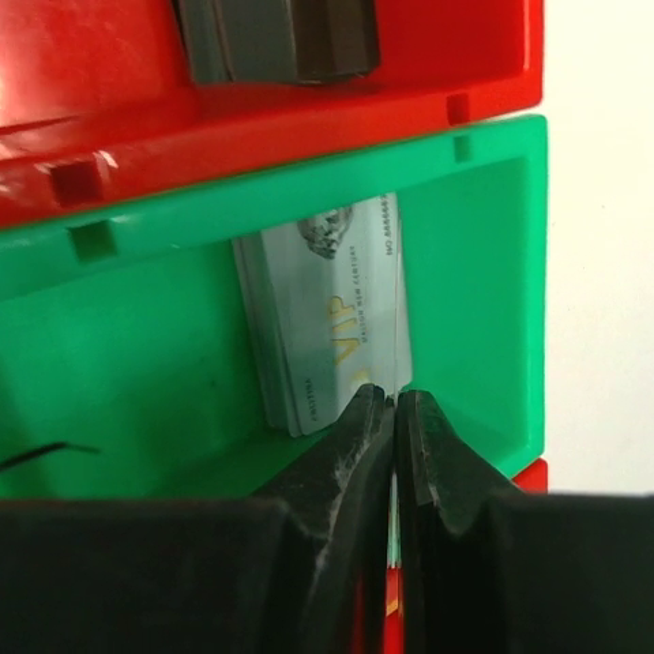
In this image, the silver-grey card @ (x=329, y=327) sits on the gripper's left.
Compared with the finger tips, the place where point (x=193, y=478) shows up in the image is lower.
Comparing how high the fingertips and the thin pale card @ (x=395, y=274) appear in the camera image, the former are lower.
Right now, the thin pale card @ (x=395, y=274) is 8 cm from the gripper tips.
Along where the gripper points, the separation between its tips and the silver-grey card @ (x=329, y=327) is 5 cm.
